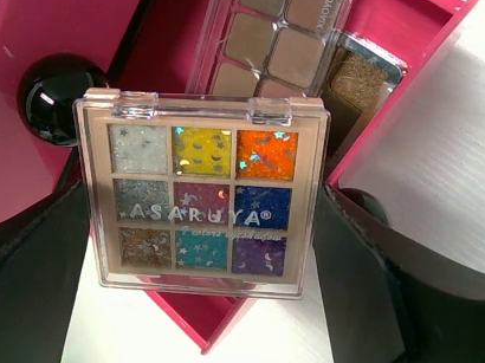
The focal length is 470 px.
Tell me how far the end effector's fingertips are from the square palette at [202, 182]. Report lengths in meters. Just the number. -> 0.009
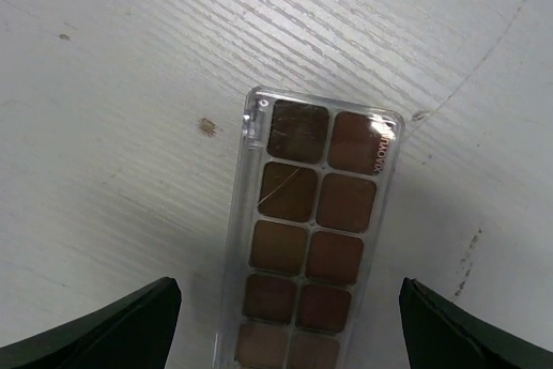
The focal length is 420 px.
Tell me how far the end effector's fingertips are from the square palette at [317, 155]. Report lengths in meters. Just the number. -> 0.048
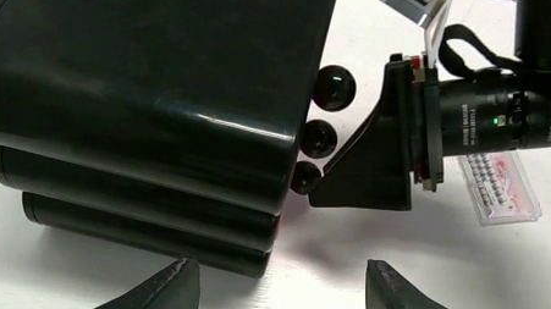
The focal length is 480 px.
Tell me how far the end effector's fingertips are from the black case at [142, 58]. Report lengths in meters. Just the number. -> 0.177
